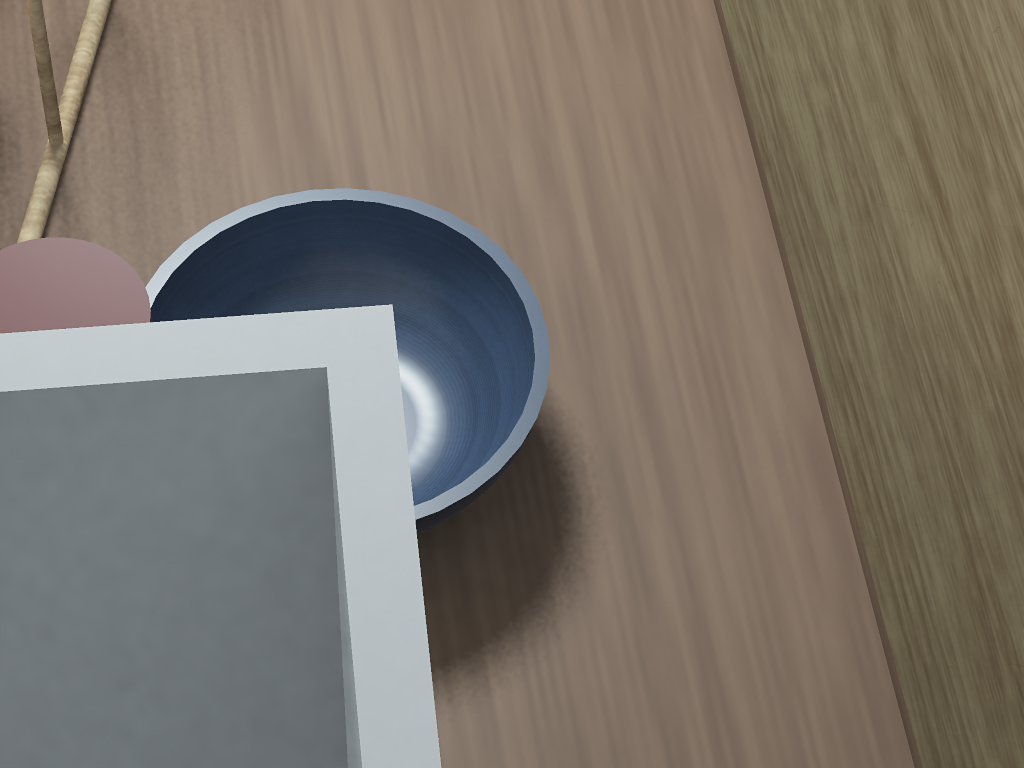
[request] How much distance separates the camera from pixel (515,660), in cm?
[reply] around 59.3 centimeters
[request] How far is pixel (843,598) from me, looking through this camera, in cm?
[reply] around 60.3 centimeters
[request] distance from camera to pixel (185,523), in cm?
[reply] around 38.6 centimeters
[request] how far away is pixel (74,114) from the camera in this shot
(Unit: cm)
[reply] around 66.6 centimeters
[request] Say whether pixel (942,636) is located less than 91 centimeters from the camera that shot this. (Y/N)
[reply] N
